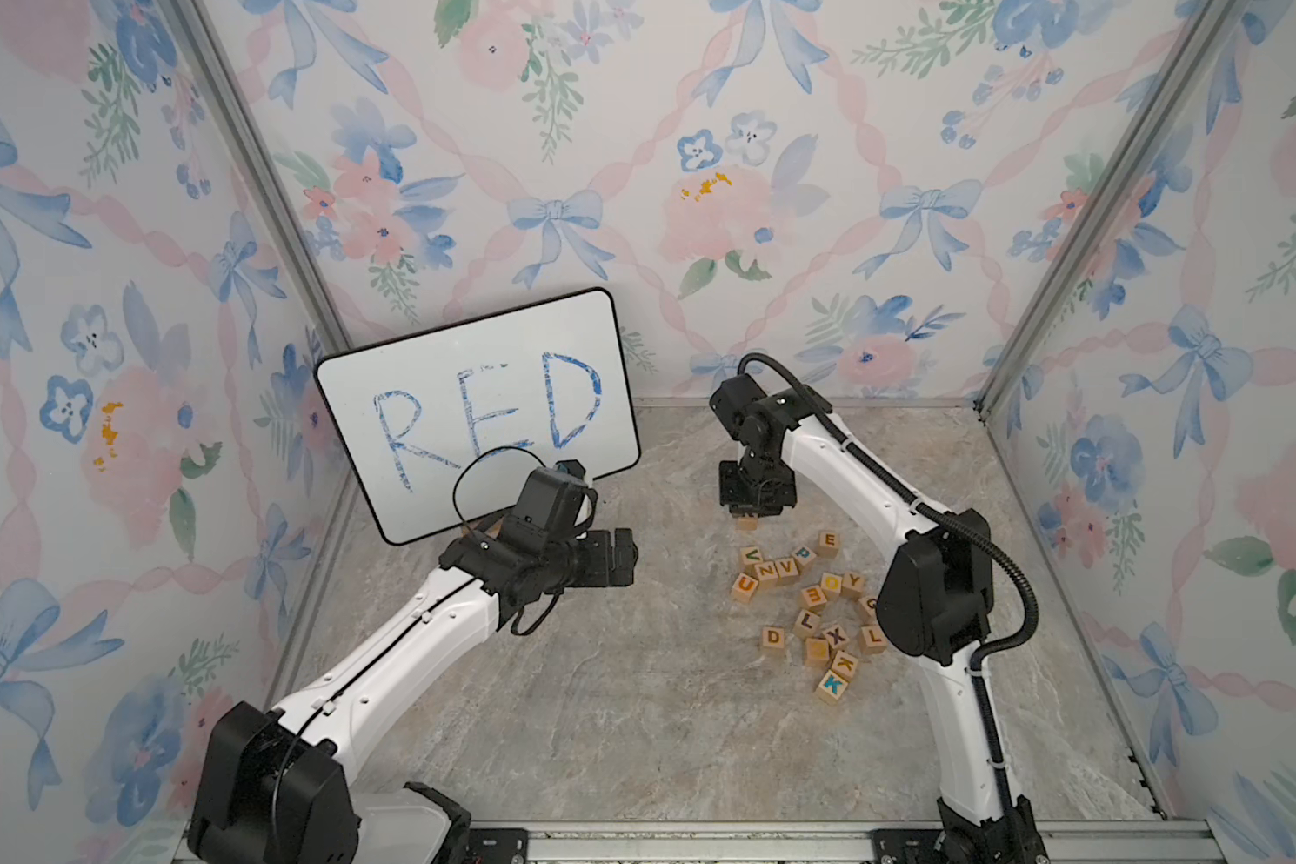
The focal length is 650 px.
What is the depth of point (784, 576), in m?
0.974
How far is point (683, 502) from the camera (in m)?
1.095
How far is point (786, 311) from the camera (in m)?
1.117
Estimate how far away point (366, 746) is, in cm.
45.3
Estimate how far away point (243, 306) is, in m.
0.899
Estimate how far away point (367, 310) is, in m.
1.113
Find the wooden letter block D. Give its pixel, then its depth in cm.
(772, 635), 91.5 cm
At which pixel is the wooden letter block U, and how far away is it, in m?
(744, 588), 0.961 m
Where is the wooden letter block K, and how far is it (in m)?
(832, 686), 0.872 m
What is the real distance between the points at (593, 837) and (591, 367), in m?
0.631
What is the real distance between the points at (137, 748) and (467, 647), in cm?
45.4
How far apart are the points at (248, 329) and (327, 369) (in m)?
0.173
